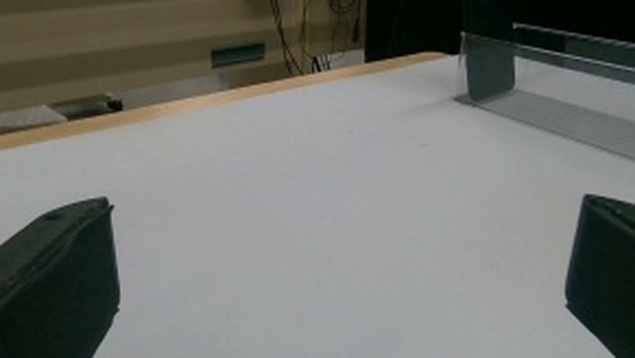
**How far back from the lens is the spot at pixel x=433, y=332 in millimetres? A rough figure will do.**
229 millimetres

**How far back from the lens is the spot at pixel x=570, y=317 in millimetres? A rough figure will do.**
242 millimetres

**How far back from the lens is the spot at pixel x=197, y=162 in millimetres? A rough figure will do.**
385 millimetres

